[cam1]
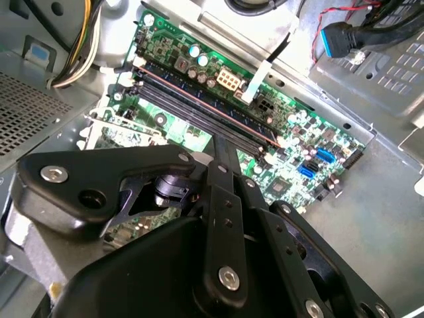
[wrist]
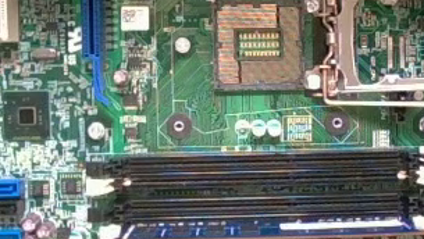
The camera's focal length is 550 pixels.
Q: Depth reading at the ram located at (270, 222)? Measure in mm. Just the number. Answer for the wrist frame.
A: 247
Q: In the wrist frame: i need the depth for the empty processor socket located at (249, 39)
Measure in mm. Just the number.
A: 259
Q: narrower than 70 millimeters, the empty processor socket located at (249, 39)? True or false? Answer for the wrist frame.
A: true
